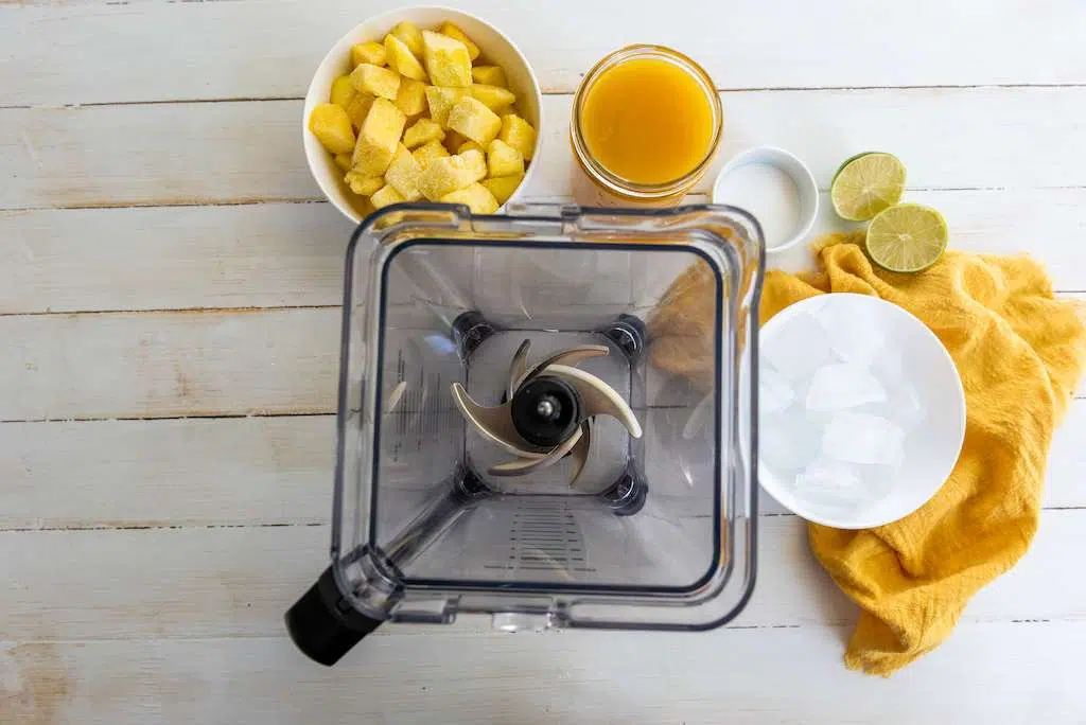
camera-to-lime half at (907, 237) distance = 61.2 centimetres.
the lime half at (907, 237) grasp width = 5.0 centimetres.
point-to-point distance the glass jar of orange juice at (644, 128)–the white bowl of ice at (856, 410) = 20.9 centimetres.
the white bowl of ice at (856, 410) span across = 14.0 centimetres.
